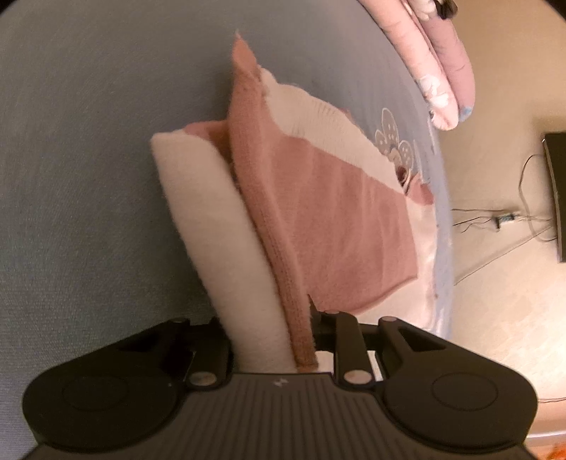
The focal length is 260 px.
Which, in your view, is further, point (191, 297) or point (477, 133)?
point (477, 133)

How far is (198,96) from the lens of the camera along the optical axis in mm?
114

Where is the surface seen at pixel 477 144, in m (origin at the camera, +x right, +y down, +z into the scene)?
(1.187, -0.546, 1.174)

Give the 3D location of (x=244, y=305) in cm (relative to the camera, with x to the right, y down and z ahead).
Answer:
(-1.2, 2.2, 8.2)

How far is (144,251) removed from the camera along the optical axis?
0.096 m

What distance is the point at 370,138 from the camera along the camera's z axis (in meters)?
0.267

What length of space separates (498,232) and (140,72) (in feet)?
5.583

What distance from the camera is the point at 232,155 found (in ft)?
0.298

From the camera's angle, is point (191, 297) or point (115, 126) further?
point (191, 297)

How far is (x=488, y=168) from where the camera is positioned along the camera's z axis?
45.11 inches

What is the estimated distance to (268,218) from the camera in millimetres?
88

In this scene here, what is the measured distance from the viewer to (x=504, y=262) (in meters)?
1.115

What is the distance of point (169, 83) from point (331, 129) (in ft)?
0.351

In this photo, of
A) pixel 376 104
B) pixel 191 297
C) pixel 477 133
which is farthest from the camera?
pixel 477 133

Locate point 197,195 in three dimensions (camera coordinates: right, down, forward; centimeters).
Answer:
(-2.7, -1.3, 8.3)

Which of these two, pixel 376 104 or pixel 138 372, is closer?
pixel 138 372

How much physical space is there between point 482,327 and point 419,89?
1.449m

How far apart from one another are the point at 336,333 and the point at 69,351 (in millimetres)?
100

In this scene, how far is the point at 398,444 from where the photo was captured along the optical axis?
0.035 meters

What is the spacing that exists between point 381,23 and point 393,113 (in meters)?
0.295

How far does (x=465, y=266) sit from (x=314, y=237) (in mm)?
1599

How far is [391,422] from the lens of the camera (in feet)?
0.139

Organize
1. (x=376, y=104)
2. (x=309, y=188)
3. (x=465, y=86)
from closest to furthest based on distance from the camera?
(x=309, y=188) < (x=376, y=104) < (x=465, y=86)
